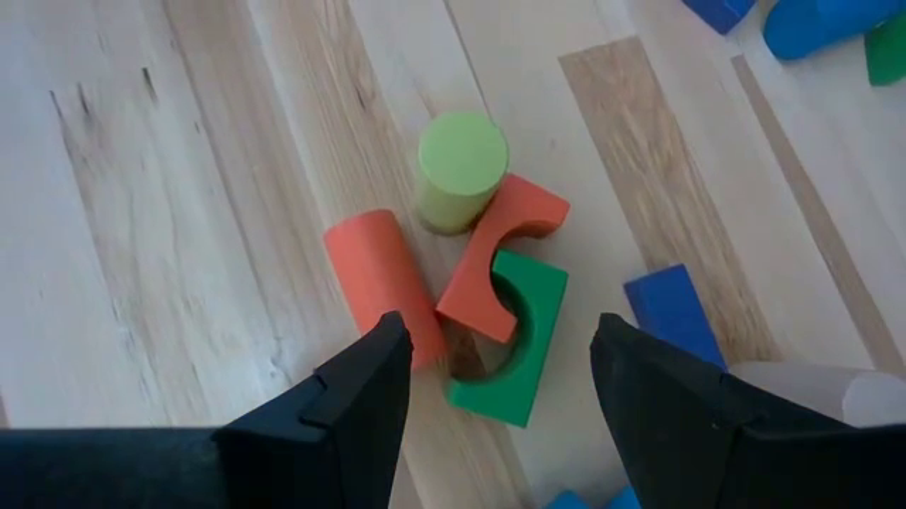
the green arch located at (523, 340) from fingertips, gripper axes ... right 15 mm, then down 35 mm, then forward 60 mm
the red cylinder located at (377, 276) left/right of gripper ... left
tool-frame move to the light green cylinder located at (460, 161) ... left 9 mm, then up 34 mm, then forward 52 mm
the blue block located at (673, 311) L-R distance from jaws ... right 81 mm
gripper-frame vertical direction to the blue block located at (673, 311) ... down
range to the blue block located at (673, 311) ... 194 mm
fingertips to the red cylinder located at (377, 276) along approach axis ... 59 mm
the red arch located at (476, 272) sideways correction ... left 3 mm
